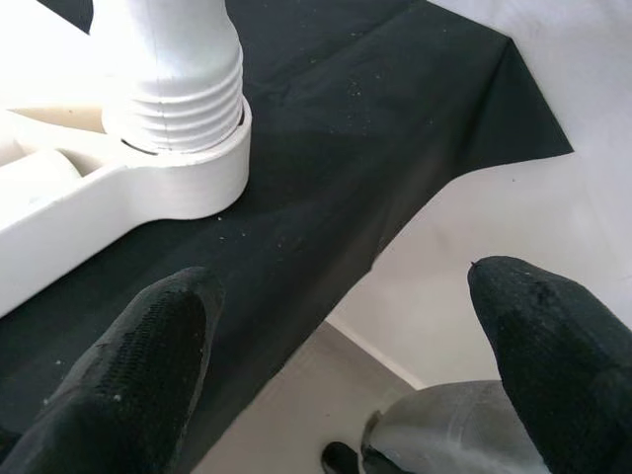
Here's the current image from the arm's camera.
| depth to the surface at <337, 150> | 28.8 cm. |
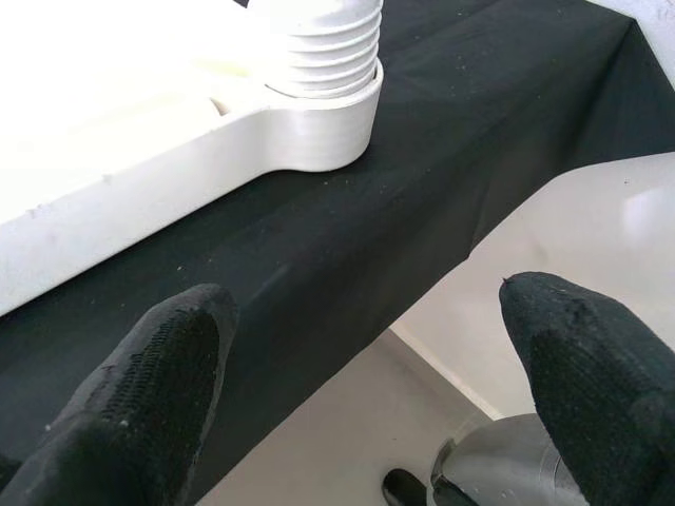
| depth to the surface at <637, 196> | 43.7 cm. |
